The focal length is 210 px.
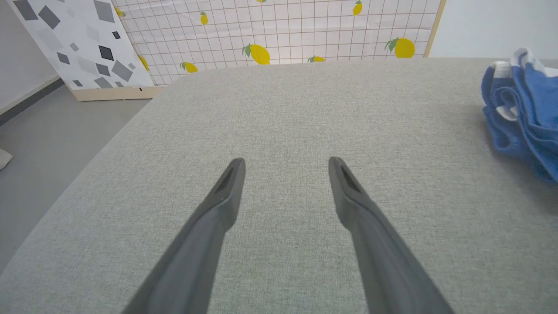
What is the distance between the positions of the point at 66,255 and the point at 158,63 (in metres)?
1.023

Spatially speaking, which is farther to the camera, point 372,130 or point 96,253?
point 372,130

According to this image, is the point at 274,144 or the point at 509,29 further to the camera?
the point at 509,29

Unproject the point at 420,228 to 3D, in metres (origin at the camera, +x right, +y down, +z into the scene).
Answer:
(0.117, 0.065, 0.170)

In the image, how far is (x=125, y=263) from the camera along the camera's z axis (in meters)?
0.181

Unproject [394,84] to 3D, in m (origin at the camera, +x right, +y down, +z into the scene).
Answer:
(0.179, -0.099, 0.321)

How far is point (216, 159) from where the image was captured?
250mm

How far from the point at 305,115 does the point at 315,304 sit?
0.684ft

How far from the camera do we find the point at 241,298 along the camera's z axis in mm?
155

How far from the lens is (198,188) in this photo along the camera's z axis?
0.734ft

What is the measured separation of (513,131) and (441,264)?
0.485ft

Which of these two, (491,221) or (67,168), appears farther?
(67,168)

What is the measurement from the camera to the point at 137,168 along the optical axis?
26.1 centimetres

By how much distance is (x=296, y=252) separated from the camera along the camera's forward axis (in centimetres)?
17.1

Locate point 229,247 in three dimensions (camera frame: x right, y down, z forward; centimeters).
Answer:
(-4.0, 8.3, 17.9)

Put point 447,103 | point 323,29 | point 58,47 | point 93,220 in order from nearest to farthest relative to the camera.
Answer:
point 93,220
point 447,103
point 323,29
point 58,47

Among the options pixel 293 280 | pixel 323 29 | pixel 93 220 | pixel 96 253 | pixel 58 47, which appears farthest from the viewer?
pixel 58 47

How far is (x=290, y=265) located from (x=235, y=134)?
16.8cm

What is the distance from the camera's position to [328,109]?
0.953 ft

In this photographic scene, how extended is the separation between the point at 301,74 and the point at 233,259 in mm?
319

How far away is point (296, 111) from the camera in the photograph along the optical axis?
295mm

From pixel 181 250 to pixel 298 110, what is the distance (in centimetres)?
25.5

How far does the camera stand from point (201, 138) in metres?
0.283
